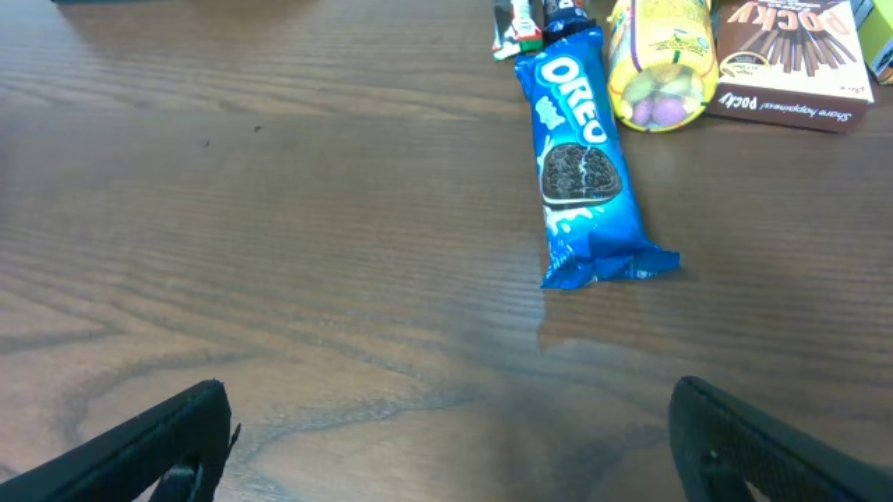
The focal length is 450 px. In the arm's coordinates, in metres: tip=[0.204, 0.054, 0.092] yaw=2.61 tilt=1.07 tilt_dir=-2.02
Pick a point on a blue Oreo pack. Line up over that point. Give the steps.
Blue Oreo pack: at (583, 159)
Going straight down, the gripper lands at: (480, 491)
Gap right in the image ≈ 0.058 m
Gap up in the image ≈ 0.132 m
Image right, in the arm's axes = (cos(yaw), sin(yaw)) = (cos(2.61), sin(2.61)) = (-0.862, 0.507)
Image up, in the arm's axes = (-sin(yaw), cos(yaw)) = (-0.507, -0.862)
Move = gap right · image right + gap up · image up = 0.058 · (-0.862, 0.507) + 0.132 · (-0.507, -0.862) = (-0.117, -0.084) m
Target = tip + move = (0.204, 0.054) + (-0.117, -0.084) = (0.087, -0.030) m
Length of the move = √((-0.117)² + (-0.084)²) = 0.144 m
Lined up to begin with (within 0.02 m)? 0.144 ≥ 0.02, so no
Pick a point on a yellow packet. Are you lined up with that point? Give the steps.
Yellow packet: at (663, 63)
Going straight down, the gripper lands at: (480, 491)
Gap right in the image ≈ 0.108 m
Gap up in the image ≈ 0.189 m
Image right, in the arm's axes = (cos(yaw), sin(yaw)) = (cos(2.61), sin(2.61)) = (-0.862, 0.507)
Image up, in the arm's axes = (-sin(yaw), cos(yaw)) = (-0.507, -0.862)
Move = gap right · image right + gap up · image up = 0.108 · (-0.862, 0.507) + 0.189 · (-0.507, -0.862) = (-0.189, -0.108) m
Target = tip + move = (0.204, 0.054) + (-0.189, -0.108) = (0.015, -0.054) m
Length of the move = √((-0.189)² + (-0.108)²) = 0.218 m
Lined up (within 0.02 m)? 0.218 ≥ 0.02, so no
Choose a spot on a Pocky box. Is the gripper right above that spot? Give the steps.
Pocky box: at (782, 56)
Going straight down, the gripper lands at: (480, 491)
Gap right in the image ≈ 0.185 m
Gap up in the image ≈ 0.213 m
Image right, in the arm's axes = (cos(yaw), sin(yaw)) = (cos(2.61), sin(2.61)) = (-0.862, 0.507)
Image up, in the arm's axes = (-sin(yaw), cos(yaw)) = (-0.507, -0.862)
Move = gap right · image right + gap up · image up = 0.185 · (-0.862, 0.507) + 0.213 · (-0.507, -0.862) = (-0.267, -0.090) m
Target = tip + move = (0.204, 0.054) + (-0.267, -0.090) = (-0.063, -0.036) m
Length of the move = √((-0.267)² + (-0.090)²) = 0.282 m
Lined up (within 0.02 m)? 0.282 ≥ 0.02, so no
